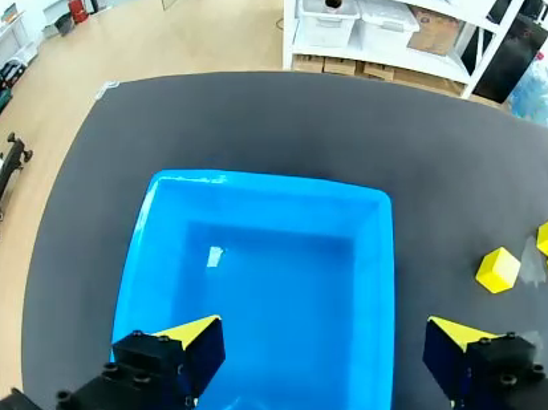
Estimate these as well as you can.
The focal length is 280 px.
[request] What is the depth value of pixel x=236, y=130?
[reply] 11.9 in.
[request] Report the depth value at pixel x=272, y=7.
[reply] 73.8 in.
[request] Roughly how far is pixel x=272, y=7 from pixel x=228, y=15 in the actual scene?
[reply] 14.2 in.
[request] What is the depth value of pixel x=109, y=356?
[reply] 8.0 in.
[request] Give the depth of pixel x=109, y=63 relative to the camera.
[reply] 64.3 in.
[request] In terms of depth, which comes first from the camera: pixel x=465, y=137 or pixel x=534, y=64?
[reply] Pixel x=465, y=137.
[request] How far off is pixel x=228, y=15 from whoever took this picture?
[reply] 72.0 in.
